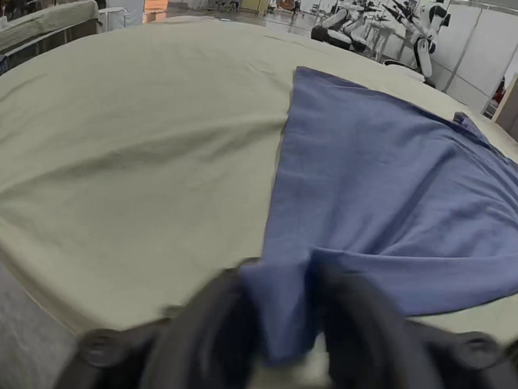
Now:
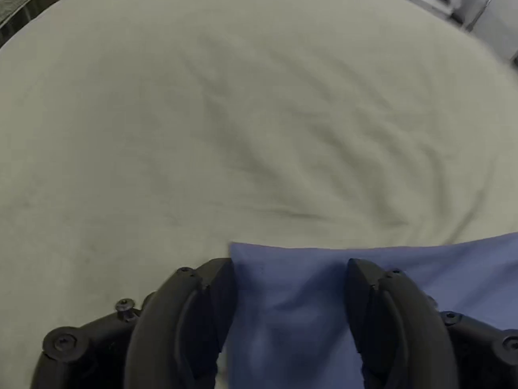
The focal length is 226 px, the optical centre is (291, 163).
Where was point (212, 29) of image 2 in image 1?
[263, 60]
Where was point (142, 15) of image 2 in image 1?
[217, 48]
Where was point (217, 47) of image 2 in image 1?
[268, 65]
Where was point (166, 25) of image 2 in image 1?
[236, 54]
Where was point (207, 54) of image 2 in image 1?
[264, 66]
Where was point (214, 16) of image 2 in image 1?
[261, 56]
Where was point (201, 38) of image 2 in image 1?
[258, 62]
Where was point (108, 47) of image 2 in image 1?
[205, 54]
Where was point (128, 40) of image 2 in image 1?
[217, 55]
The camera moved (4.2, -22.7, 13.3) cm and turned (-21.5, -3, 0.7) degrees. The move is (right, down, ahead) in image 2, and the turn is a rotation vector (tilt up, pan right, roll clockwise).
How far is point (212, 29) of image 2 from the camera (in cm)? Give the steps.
Match in image 1: (263, 60)
Lens distortion: too large to triangulate
Depth by eye ~ 21.2 cm
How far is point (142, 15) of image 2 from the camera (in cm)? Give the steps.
Match in image 1: (217, 48)
Lens distortion: too large to triangulate
Depth by eye ~ 21.4 cm
